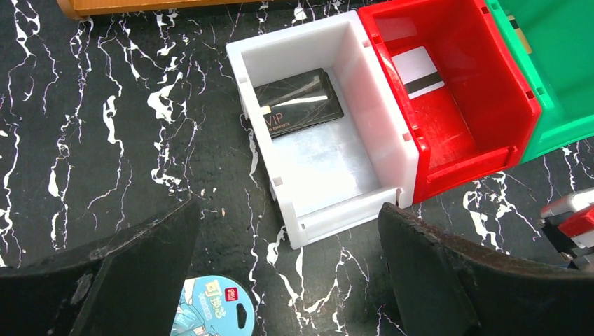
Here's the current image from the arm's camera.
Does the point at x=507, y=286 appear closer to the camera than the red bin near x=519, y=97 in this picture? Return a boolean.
true
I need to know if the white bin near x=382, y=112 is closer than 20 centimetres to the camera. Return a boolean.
false
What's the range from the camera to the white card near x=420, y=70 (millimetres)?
About 342 millimetres from the camera.
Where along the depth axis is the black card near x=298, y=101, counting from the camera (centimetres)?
The camera is 32.0 centimetres from the black card near x=298, y=101.
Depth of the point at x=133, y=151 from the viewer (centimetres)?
I'd estimate 30.6 centimetres.
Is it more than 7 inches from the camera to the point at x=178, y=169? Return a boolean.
true
